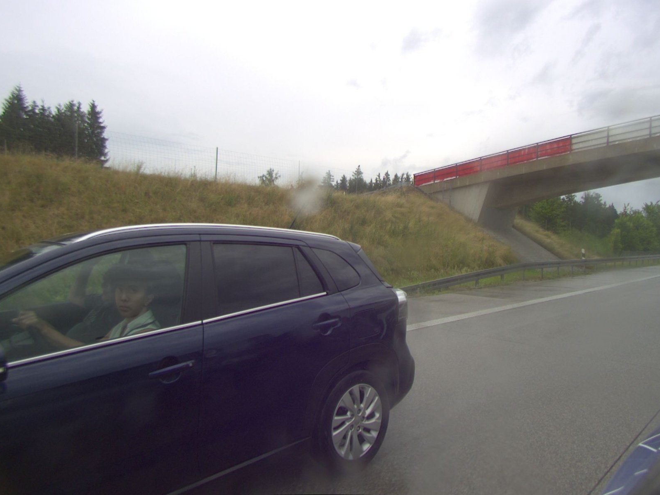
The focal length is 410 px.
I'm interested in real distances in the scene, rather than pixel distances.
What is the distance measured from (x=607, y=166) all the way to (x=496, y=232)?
7905 millimetres

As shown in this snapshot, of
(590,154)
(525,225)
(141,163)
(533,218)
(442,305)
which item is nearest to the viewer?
(442,305)

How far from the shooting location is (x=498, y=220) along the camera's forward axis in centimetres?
3219

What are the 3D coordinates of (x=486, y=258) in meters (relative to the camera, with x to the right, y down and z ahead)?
(8.66, 0.58, 22.78)

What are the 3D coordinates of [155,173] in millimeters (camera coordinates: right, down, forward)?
(-6976, -2839, 16174)

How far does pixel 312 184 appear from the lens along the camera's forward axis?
22.1 metres

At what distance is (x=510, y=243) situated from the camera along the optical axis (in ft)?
85.0

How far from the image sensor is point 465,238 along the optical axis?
77.4 feet

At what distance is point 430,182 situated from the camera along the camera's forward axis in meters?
33.1

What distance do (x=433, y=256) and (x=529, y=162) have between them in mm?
12149

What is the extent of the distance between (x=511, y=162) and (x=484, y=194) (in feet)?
9.19

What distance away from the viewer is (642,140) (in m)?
22.9

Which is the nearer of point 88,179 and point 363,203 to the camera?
point 88,179

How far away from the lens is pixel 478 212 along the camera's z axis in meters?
30.3

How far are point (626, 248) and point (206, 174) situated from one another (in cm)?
4399

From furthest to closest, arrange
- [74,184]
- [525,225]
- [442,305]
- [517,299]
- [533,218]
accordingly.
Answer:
1. [533,218]
2. [525,225]
3. [74,184]
4. [517,299]
5. [442,305]

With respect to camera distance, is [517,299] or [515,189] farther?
[515,189]

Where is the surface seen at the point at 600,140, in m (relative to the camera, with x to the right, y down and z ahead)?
(16.11, -6.10, 24.59)

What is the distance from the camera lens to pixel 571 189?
27.7 meters

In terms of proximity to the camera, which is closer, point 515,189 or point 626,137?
point 626,137

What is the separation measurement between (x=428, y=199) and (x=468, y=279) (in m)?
16.9

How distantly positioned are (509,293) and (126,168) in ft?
46.8

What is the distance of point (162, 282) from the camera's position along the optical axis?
243cm
